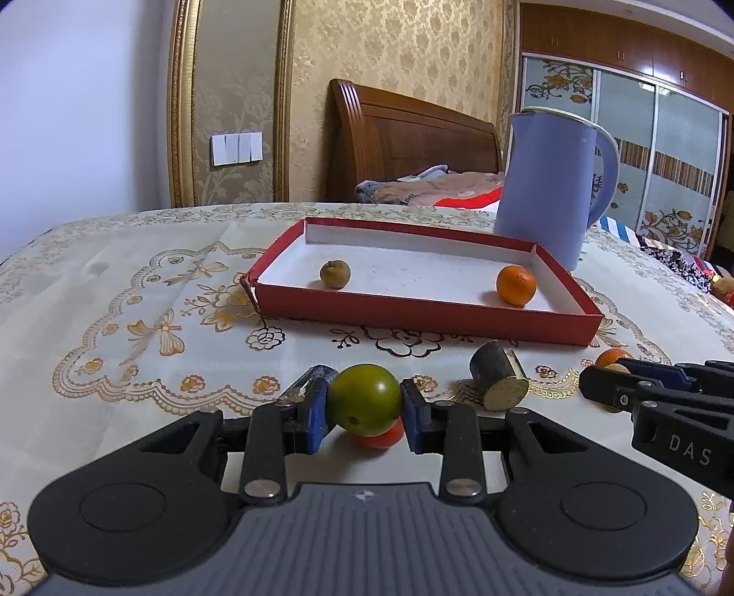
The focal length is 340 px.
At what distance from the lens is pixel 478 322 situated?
27.5cm

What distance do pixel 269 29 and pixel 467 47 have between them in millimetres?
1664

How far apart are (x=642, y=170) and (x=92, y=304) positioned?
3979 millimetres

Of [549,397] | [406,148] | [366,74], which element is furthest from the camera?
[406,148]

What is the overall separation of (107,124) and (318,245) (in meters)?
0.763

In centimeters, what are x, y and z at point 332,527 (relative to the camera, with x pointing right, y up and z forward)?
(-0.5, -3.8, 5.0)

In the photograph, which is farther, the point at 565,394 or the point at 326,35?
the point at 326,35

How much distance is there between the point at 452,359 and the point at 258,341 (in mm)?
152

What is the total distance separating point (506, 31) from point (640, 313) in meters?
3.064

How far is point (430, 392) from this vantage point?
22.7 centimetres

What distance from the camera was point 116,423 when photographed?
17.0 centimetres

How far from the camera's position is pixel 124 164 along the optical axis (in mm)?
717

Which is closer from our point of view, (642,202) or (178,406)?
(178,406)

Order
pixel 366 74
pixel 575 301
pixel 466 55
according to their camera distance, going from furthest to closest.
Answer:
pixel 466 55, pixel 366 74, pixel 575 301

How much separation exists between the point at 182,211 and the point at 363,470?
61.8 cm

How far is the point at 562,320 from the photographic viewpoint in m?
0.267

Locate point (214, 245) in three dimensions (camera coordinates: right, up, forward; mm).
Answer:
(-196, 78, 418)

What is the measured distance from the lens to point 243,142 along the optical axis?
905 mm

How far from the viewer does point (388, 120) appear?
1334 mm

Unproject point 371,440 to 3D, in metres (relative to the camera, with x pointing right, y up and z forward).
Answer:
(0.004, -0.074, 0.178)

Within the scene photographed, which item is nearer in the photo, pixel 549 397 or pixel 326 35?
pixel 549 397

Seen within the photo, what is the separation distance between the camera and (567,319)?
0.872ft

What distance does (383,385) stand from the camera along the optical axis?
14.0cm
